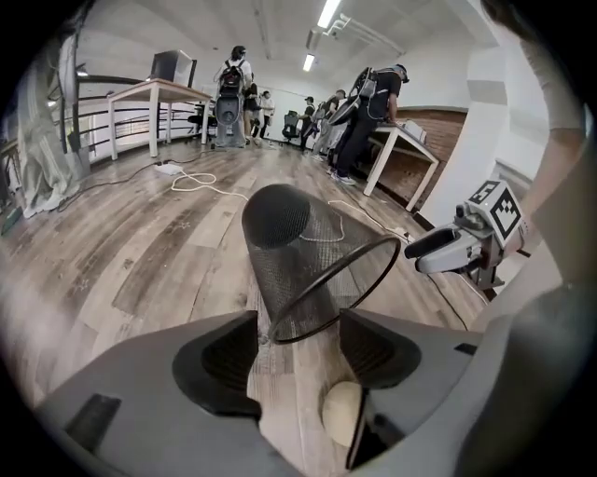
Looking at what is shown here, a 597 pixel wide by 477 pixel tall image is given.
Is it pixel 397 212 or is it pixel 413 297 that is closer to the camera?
pixel 413 297

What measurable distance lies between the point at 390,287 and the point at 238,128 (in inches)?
101.12

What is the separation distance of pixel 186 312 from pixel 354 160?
1808 millimetres

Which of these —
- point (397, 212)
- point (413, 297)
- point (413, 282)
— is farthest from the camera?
point (397, 212)

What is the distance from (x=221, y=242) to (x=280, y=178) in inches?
31.16

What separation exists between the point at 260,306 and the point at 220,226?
294 millimetres

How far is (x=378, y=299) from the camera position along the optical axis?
36.0cm

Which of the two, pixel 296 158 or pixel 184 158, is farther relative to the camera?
pixel 296 158

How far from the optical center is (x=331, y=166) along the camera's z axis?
1636 millimetres

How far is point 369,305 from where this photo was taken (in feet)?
1.11

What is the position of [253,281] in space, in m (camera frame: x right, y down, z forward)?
(-0.107, 0.094, 0.311)

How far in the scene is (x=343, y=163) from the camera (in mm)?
1413

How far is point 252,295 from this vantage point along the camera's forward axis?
0.931 feet

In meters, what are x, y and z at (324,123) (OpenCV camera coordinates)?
(0.521, -2.473, 2.406)

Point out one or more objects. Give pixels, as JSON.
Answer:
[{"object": "wastebasket", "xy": [308, 256]}]

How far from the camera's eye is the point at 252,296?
28.2cm

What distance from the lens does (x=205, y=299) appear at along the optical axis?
24.4 centimetres

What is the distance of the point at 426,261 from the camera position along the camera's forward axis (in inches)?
6.21
